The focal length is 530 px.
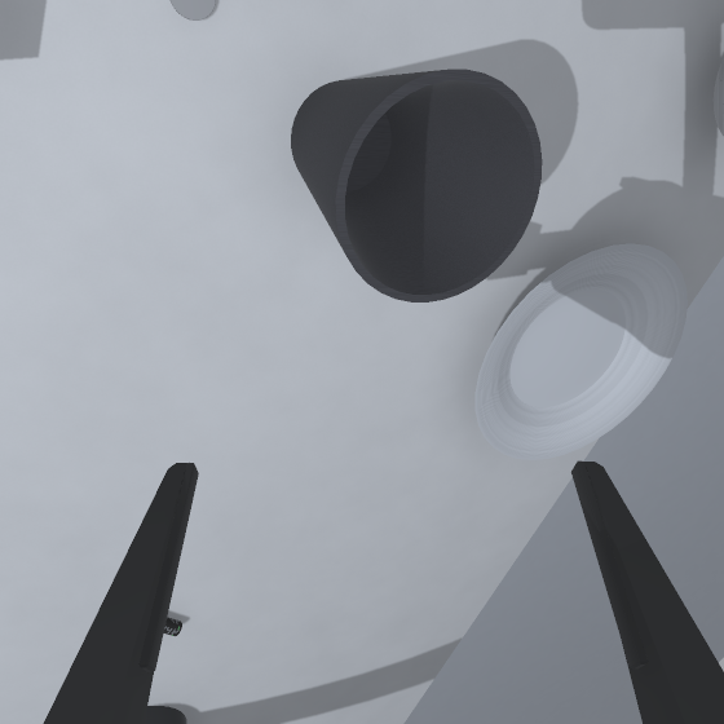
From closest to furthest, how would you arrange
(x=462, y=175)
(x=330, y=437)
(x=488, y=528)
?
(x=462, y=175) < (x=330, y=437) < (x=488, y=528)

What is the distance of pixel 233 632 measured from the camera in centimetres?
42.5

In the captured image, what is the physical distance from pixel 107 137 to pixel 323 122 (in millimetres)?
98

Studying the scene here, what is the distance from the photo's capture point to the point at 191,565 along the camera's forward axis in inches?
14.57

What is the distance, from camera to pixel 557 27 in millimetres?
265

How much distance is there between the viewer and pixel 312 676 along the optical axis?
1.643ft

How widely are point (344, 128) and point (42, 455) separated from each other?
0.790ft

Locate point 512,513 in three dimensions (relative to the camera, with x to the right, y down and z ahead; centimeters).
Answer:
(13.5, 13.6, 47.7)

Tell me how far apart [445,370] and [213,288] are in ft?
0.535

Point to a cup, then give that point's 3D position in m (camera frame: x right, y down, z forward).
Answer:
[420, 176], at (0.027, -0.084, 0.242)

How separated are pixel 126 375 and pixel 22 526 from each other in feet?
0.380

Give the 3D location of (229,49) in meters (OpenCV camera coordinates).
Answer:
(-0.055, -0.130, 0.222)

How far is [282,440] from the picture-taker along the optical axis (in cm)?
34.0

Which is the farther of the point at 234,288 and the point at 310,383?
the point at 310,383

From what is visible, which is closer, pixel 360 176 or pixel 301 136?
pixel 301 136

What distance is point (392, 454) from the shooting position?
38.2cm

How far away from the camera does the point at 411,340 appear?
335 mm

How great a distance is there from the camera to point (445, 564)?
481 mm
